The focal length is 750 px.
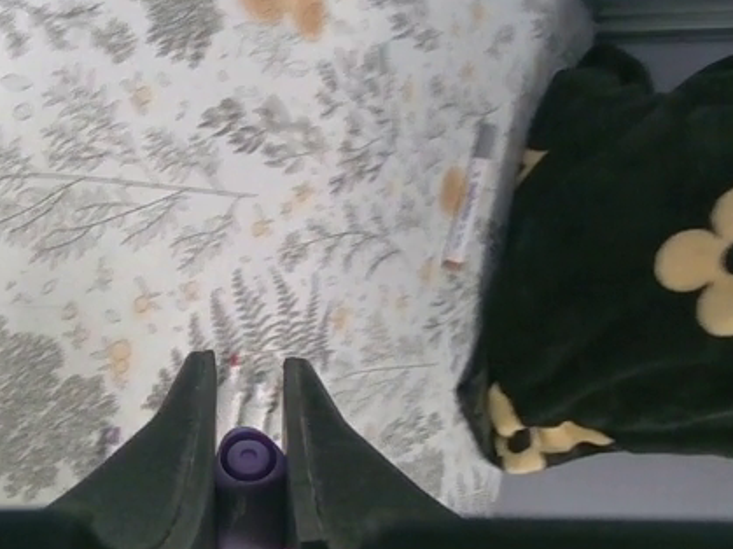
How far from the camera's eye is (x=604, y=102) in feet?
2.20

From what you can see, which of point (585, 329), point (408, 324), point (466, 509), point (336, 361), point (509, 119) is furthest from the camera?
point (466, 509)

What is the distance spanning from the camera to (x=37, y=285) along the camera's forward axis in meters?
0.30

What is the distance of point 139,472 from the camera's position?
87 mm

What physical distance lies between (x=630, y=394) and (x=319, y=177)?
33.7 cm

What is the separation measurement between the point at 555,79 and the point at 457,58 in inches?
7.69

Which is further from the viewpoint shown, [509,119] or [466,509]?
[466,509]

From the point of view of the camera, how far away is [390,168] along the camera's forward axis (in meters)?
0.52

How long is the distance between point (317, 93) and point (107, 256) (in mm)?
170

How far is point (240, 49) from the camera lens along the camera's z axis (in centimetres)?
37.7

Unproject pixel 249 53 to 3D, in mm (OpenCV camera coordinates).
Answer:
(-61, -114, 382)

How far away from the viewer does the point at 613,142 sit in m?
0.64

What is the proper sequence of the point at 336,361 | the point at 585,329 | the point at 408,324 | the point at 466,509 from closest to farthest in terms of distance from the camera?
1. the point at 336,361
2. the point at 408,324
3. the point at 585,329
4. the point at 466,509

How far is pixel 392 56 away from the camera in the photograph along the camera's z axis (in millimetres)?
496

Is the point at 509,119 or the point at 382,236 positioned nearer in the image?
the point at 382,236

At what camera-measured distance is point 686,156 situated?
0.60 meters

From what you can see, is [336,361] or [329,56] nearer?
[329,56]

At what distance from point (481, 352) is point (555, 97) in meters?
0.24

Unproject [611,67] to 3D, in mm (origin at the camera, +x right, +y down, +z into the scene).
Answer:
(230, -197, 748)

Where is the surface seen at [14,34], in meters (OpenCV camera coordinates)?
(-0.133, -0.092, 0.270)

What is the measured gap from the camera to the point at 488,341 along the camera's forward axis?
2.225 feet

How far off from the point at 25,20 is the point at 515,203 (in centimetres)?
49.1

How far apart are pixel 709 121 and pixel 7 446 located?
55.3cm
